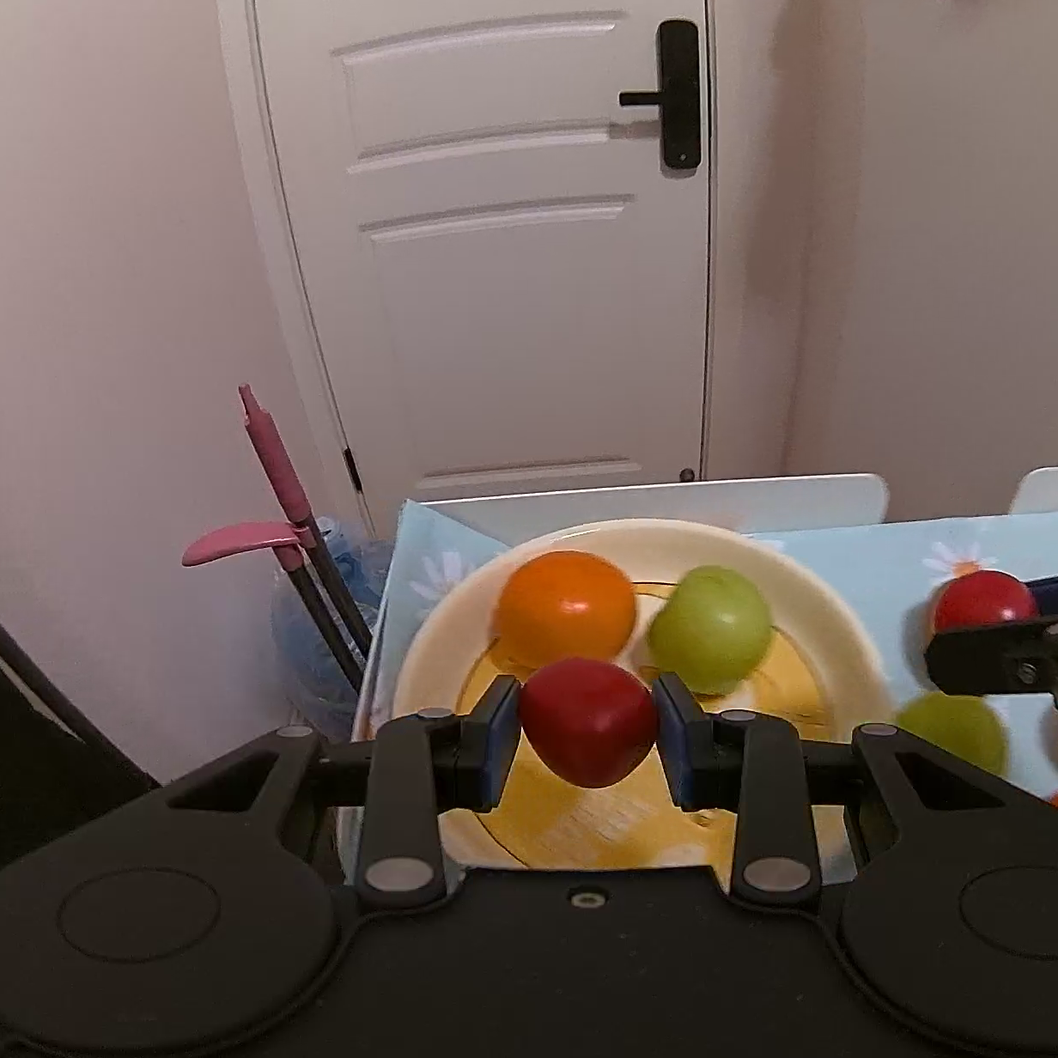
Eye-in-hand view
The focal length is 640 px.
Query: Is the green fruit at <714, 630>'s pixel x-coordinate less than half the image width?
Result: no
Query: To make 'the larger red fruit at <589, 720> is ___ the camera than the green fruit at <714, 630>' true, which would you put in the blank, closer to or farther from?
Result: closer to
